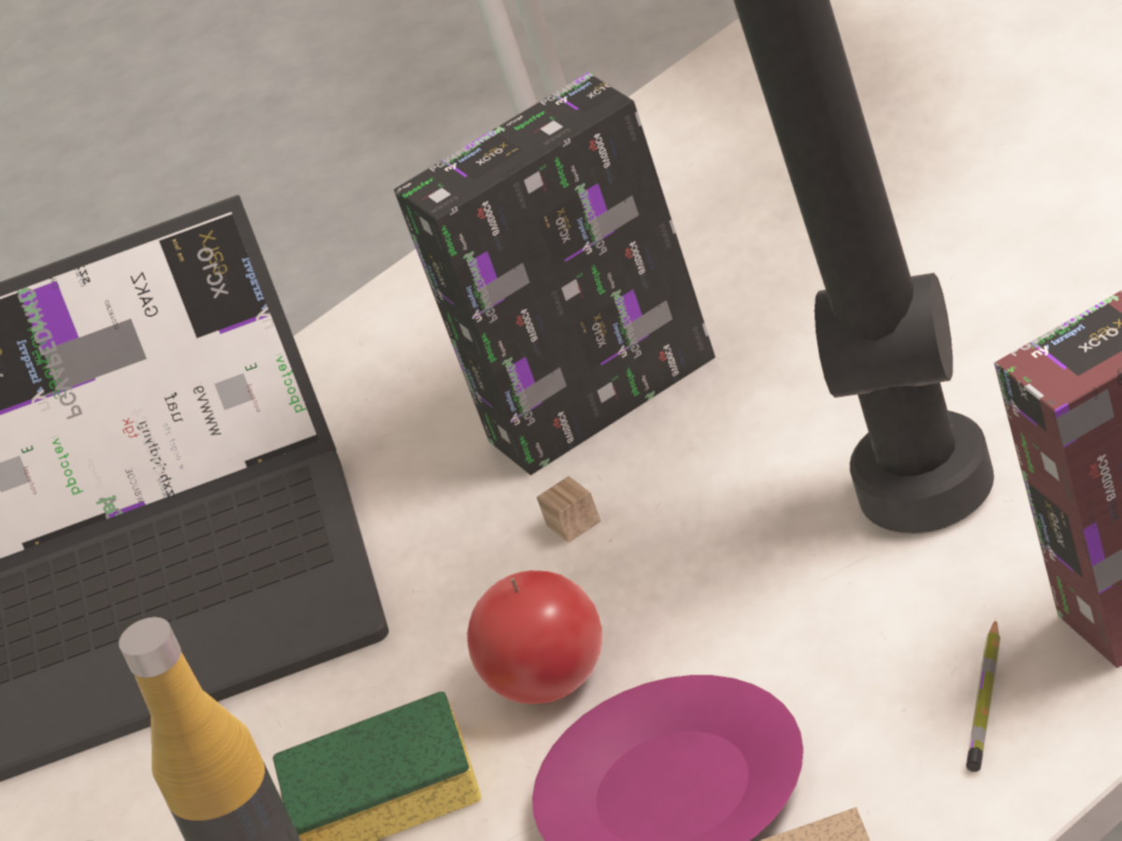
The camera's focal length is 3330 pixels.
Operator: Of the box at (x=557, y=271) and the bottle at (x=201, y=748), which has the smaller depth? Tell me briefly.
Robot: The bottle is closer to the camera.
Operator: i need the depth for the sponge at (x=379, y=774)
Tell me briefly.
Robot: Looks like 6.5 ft.
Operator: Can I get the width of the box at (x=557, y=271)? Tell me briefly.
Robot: That'd be about 0.5 ft.
